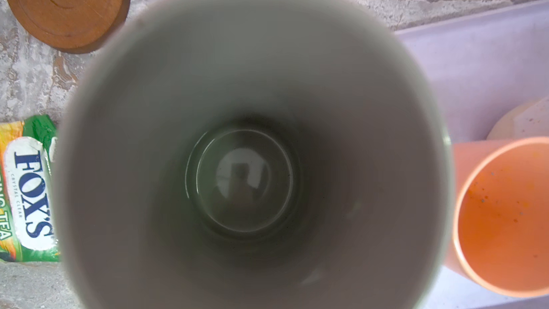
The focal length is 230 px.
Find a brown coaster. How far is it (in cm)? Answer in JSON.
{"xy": [72, 18], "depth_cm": 20.5}
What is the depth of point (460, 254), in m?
0.13
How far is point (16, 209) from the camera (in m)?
0.21
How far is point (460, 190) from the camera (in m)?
0.13
